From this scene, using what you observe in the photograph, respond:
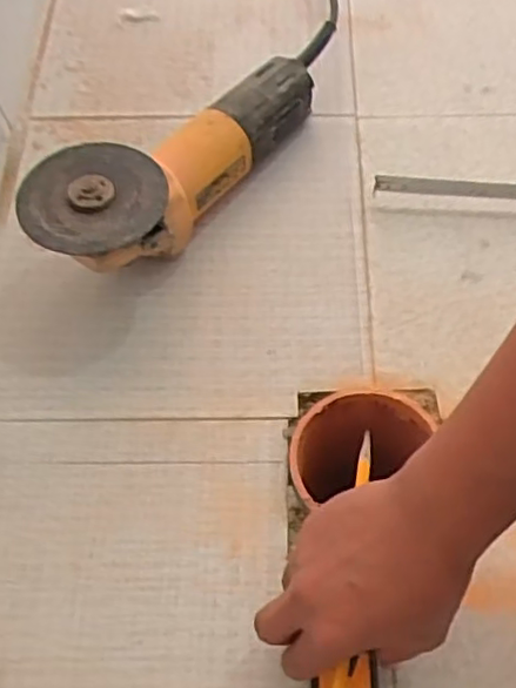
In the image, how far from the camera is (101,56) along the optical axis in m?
0.724

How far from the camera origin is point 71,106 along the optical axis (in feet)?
2.270

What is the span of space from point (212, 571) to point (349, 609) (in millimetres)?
137

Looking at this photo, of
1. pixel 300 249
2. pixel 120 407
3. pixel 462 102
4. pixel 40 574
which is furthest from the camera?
pixel 462 102

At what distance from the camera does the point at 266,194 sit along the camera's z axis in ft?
2.028

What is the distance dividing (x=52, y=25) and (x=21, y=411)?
43.8 cm

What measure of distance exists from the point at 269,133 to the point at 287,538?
0.327 metres

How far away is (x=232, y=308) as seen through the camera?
1.865ft

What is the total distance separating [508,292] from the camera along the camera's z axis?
21.81 inches

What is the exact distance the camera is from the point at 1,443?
0.526 meters

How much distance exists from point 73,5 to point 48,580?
586 millimetres

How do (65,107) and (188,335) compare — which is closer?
(188,335)

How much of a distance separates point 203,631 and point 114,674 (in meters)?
0.058

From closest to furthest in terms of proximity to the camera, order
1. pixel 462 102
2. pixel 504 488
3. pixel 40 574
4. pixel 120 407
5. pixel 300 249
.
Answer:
1. pixel 504 488
2. pixel 40 574
3. pixel 120 407
4. pixel 300 249
5. pixel 462 102

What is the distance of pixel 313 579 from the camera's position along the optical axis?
0.372 metres

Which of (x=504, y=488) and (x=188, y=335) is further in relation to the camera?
(x=188, y=335)

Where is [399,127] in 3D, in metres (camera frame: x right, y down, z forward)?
(0.129, -0.198, 0.653)

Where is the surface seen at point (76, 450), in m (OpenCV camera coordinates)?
(-0.128, 0.075, 0.519)

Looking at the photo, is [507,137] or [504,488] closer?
[504,488]

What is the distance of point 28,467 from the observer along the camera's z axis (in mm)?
515

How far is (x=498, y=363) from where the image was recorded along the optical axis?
0.325 m

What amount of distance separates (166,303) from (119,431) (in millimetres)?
110

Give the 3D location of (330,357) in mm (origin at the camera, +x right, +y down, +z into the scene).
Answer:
(55, 10, 544)
